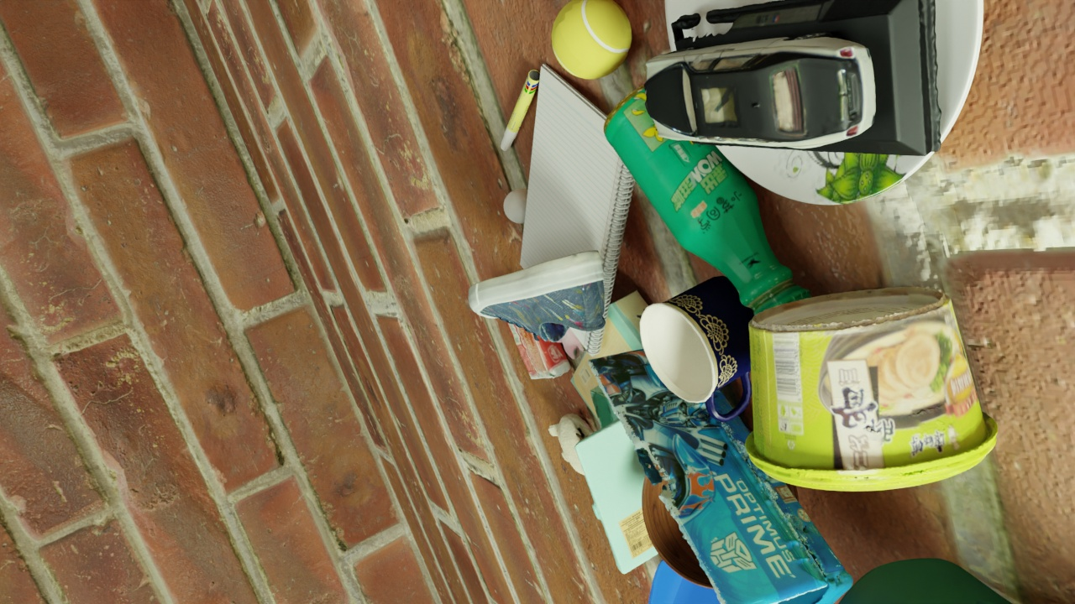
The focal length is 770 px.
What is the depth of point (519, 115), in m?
0.828
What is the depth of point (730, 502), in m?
0.681
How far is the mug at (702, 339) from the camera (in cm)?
62.4
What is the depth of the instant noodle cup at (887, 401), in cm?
48.5
